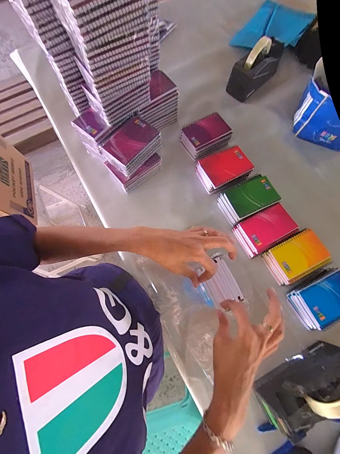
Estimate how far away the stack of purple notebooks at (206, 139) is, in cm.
60.6
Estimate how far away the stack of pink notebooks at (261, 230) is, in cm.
52.8
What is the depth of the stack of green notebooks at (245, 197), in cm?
54.3
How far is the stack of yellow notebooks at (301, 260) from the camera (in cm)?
49.7
